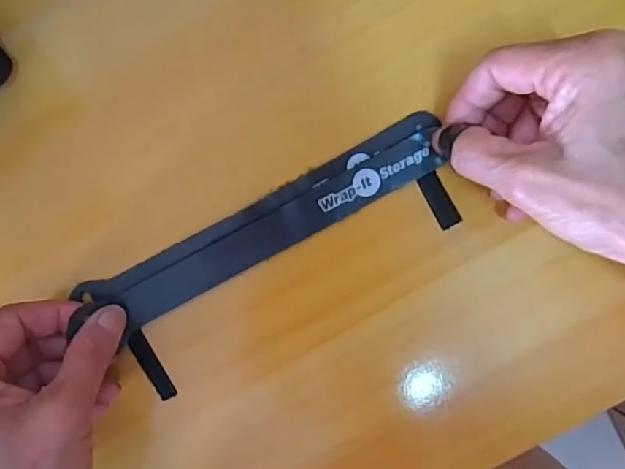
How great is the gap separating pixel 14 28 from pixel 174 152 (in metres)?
0.097

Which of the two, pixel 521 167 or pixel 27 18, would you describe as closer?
pixel 521 167

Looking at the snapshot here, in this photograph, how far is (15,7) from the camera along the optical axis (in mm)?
248

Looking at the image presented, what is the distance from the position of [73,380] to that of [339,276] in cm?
12.9

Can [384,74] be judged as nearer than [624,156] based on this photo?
No

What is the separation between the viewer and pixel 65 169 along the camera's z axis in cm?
26.3

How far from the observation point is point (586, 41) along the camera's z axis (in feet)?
0.655

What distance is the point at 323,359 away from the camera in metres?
0.264

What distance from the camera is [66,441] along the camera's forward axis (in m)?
0.195

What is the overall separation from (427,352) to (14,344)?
0.191 metres

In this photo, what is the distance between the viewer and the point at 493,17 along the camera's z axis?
26.1cm

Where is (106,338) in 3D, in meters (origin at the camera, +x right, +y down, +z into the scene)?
(-0.093, 0.047, 0.230)

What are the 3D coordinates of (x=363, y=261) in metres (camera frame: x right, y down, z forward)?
(0.024, 0.014, 0.261)

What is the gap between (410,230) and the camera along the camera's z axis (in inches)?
10.29

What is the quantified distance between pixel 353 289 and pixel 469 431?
0.089 metres

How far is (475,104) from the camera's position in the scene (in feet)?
0.782

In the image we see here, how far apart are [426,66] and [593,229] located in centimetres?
10.8

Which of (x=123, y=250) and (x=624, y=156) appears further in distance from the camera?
(x=123, y=250)

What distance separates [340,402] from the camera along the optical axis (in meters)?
0.266

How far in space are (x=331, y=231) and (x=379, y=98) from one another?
6.8 centimetres

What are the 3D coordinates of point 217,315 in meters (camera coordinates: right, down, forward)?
(-0.047, 0.040, 0.257)
